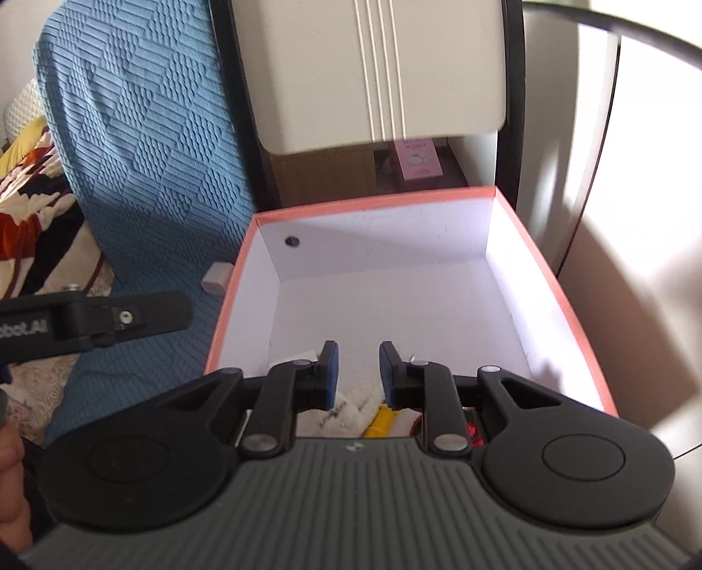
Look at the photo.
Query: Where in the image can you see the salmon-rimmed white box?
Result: (525, 292)
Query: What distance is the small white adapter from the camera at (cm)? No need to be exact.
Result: 46
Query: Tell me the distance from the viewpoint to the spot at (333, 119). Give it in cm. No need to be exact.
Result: 34
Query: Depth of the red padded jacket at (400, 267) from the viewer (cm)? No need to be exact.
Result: Not visible.
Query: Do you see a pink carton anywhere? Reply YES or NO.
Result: YES.
